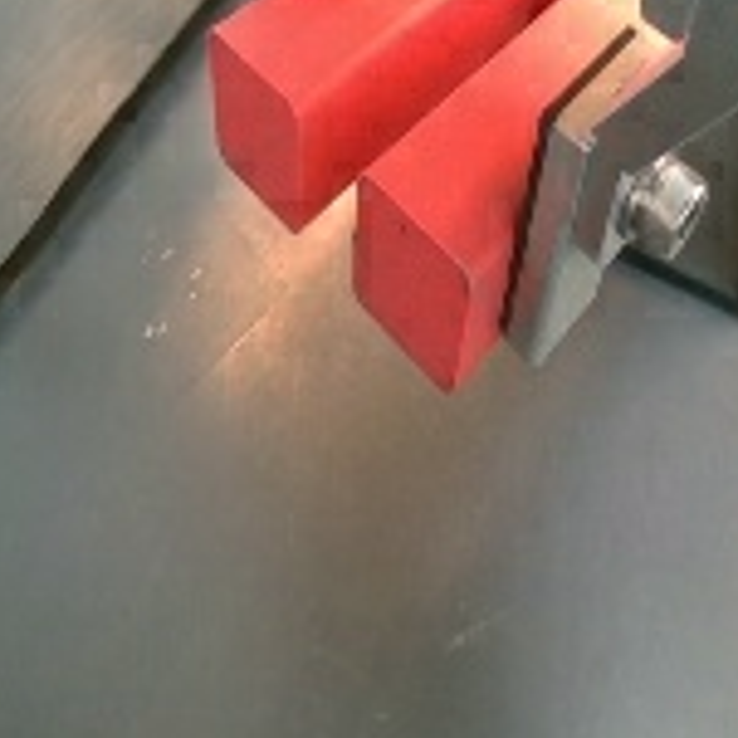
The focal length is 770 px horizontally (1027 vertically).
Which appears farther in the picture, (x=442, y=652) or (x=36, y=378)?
(x=36, y=378)

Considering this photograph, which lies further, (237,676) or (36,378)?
(36,378)

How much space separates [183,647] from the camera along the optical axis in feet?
0.688

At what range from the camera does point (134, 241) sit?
269 mm

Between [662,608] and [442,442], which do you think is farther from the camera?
[442,442]

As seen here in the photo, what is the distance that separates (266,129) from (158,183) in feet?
0.494

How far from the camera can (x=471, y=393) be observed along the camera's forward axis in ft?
0.799

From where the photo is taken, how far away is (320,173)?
14.5 cm

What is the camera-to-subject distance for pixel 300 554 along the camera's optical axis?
8.71 inches

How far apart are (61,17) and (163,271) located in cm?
8.1

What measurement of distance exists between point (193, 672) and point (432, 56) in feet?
0.442

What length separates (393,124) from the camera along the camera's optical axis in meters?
0.155

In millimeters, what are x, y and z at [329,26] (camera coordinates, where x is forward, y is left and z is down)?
(145, 8, -50)

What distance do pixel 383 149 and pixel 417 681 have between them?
10.9cm

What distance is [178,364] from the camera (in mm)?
248

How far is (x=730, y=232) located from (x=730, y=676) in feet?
0.376

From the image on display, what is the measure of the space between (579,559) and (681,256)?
0.091 m

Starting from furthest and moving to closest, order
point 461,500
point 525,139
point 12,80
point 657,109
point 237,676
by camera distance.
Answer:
point 12,80, point 461,500, point 237,676, point 525,139, point 657,109

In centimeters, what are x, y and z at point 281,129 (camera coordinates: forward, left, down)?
(14.0, 1.6, -3.3)

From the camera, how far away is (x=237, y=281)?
0.262m

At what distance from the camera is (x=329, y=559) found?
22.0cm

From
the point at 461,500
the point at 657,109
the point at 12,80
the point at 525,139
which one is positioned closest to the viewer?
the point at 657,109

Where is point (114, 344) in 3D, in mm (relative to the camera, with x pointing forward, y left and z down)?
(250, 84, -6)
